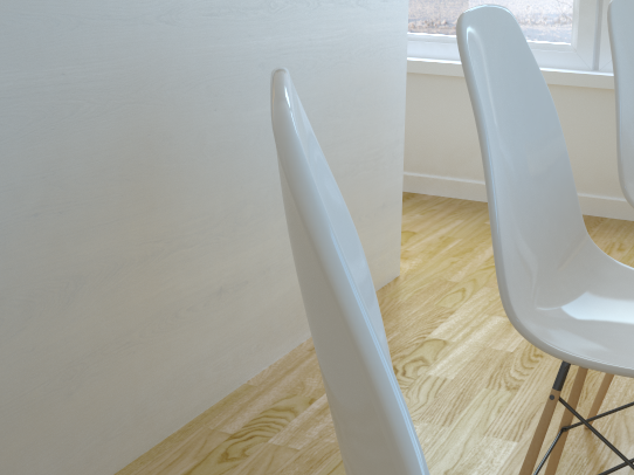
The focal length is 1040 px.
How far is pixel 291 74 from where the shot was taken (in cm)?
239

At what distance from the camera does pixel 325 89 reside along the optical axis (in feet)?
8.37

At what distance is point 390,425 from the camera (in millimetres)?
489

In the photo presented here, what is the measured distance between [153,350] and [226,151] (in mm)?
431

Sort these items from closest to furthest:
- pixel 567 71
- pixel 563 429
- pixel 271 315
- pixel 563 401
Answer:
pixel 563 401
pixel 563 429
pixel 271 315
pixel 567 71

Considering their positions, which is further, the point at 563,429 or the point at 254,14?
the point at 254,14

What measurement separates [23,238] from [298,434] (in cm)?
74

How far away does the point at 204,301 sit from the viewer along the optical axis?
2.20 m

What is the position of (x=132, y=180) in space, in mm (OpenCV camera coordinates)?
(-333, -105, 1923)

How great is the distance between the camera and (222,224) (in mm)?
2218

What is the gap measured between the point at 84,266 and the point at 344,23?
3.47 feet

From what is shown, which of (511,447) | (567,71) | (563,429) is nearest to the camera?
(563,429)

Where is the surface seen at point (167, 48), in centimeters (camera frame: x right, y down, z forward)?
(-28, -35, 195)

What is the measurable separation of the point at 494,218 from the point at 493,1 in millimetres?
2819

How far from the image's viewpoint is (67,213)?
178 centimetres

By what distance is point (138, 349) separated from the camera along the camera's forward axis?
202cm

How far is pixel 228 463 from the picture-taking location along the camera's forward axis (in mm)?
2047

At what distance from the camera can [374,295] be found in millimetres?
828

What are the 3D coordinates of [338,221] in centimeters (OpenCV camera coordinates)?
(2, -1, 76)

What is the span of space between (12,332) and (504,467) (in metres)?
0.94

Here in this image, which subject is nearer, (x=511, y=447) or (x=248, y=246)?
(x=511, y=447)

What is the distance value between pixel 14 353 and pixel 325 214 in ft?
4.39

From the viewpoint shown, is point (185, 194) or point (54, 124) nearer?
point (54, 124)
